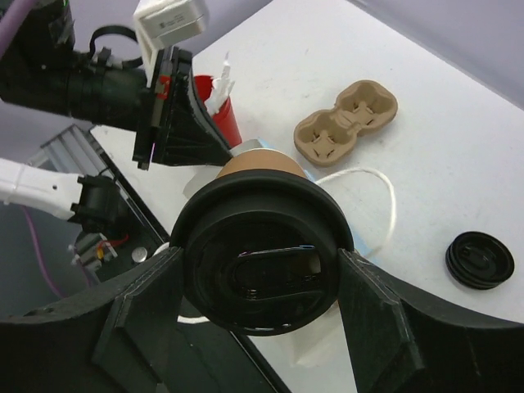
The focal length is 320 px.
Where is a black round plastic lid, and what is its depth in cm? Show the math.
Position in the image: (479, 261)
Endpoints: (459, 281), (499, 241)
Size in pixels = √((499 − 459)² + (281 − 241)²) = 57 px
Real size ≈ 9.2 cm
Depth = focal length × real size / size in pixels = 320 × 9.2 / 57 = 51.6 cm
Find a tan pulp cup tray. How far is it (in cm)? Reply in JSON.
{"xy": [326, 135], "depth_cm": 65.1}
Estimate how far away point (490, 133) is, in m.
0.63
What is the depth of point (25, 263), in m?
0.63
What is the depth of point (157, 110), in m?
0.27
